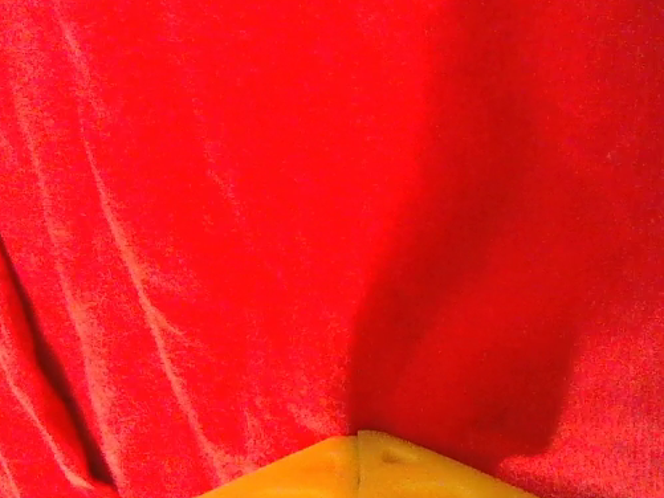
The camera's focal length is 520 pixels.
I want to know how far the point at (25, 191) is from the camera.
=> approximately 12 centimetres
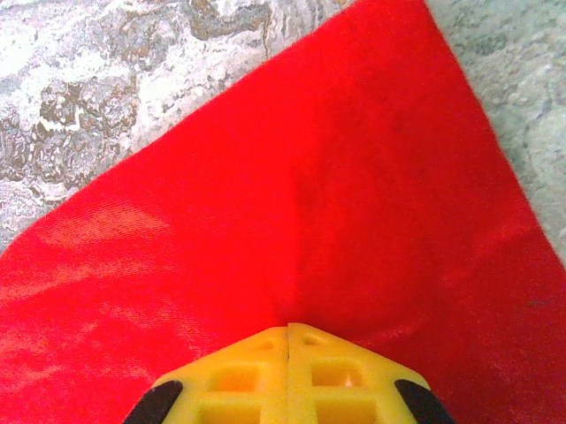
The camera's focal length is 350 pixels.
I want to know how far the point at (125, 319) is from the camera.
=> approximately 12 centimetres
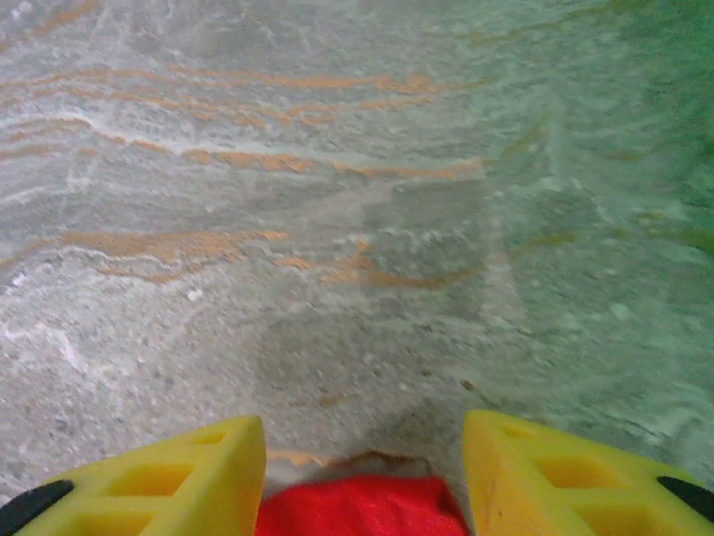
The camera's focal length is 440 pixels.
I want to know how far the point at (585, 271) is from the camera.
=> approximately 9 centimetres
